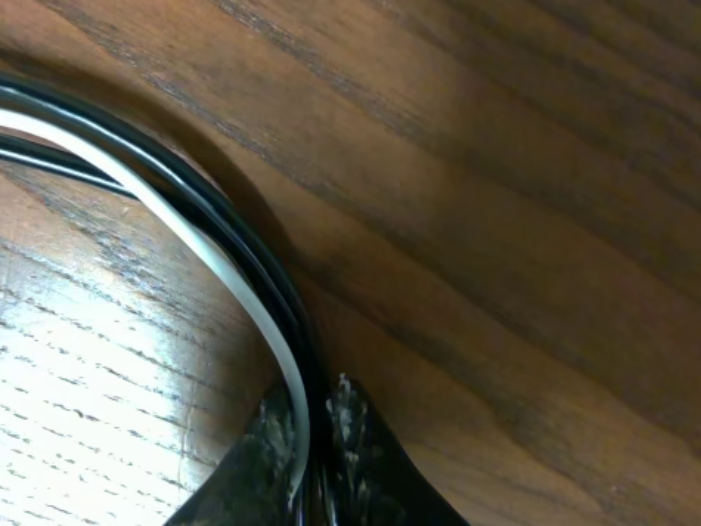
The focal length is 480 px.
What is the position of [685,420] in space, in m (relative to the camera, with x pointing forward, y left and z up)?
(0.110, -0.072, -0.034)

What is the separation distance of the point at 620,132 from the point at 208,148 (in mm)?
79

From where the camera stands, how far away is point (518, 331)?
0.333 feet

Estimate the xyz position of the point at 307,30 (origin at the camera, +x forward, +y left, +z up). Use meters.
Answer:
(0.086, 0.008, 0.042)

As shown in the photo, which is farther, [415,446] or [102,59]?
[415,446]

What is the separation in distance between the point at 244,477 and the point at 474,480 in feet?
0.20

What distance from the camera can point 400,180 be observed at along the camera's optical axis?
9.3cm

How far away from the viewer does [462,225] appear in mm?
96

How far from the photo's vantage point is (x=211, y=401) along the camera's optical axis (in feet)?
0.31

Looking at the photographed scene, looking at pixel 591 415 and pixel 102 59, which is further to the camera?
pixel 591 415

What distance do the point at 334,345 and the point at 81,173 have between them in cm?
5.8

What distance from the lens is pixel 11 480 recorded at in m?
0.09

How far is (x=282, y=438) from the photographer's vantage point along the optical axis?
0.250 ft

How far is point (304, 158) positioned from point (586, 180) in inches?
2.18

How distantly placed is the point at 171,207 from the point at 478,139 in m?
0.06

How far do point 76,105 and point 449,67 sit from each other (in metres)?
0.07

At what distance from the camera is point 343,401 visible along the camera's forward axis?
89mm

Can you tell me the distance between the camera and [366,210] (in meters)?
0.09

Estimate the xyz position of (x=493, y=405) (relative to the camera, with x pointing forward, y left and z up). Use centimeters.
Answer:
(10.3, -3.0, -3.0)

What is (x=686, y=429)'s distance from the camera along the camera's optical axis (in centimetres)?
11.1
